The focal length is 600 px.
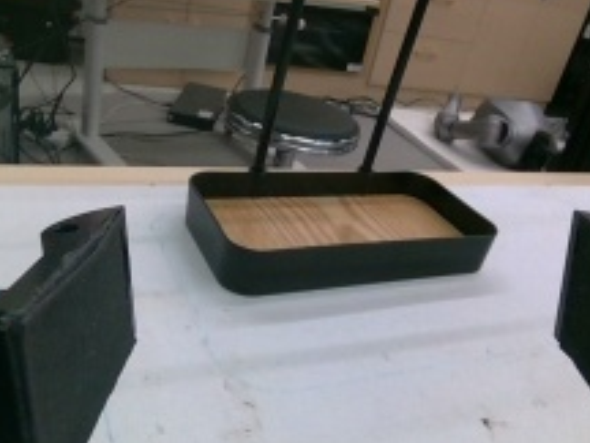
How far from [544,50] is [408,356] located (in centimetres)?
324.7

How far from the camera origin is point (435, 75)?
3024 mm

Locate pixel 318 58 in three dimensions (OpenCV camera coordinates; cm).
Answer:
(11.1, -77.6, 282.5)

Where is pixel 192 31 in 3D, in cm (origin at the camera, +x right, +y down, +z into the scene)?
(-35.1, -65.2, 202.3)

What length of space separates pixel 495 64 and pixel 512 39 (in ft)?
0.468

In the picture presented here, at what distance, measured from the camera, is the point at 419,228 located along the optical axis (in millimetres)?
432

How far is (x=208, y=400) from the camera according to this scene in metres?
0.266

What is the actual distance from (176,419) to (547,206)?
0.433 metres

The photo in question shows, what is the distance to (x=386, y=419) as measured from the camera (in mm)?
278

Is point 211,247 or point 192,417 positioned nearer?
point 192,417

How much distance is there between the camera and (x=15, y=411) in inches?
2.53

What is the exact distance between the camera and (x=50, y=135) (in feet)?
6.514

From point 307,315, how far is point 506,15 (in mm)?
3041

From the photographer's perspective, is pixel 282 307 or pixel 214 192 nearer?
pixel 282 307

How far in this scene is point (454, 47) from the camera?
297.3 cm

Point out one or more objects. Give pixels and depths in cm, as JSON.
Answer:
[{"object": "black tray", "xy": [337, 228], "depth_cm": 41.1}]

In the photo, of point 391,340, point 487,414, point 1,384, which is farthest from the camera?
point 391,340

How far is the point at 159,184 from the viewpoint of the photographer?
0.446 metres
